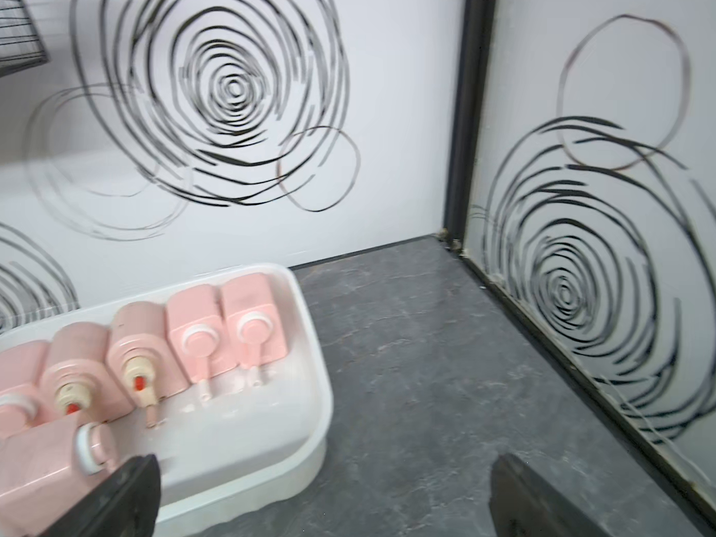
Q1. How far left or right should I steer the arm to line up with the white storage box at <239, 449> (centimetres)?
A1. 7.9cm left, roughly.

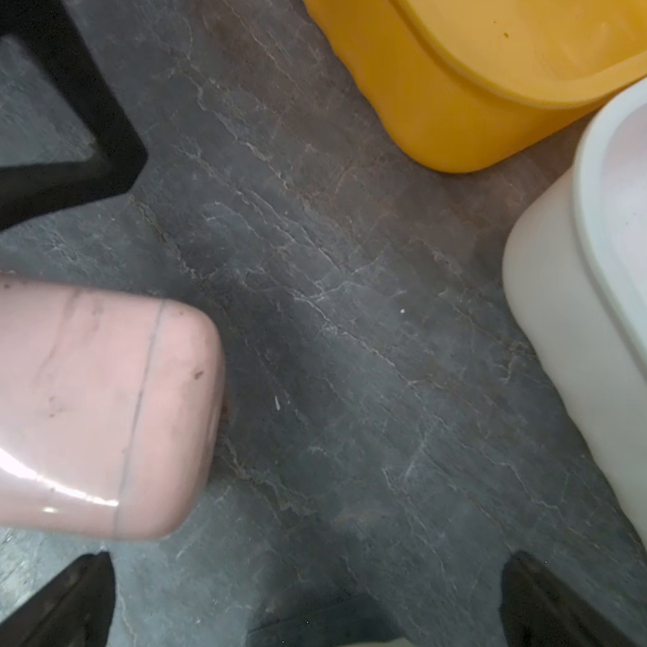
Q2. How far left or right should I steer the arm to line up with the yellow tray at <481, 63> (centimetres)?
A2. 5.7cm right, roughly.

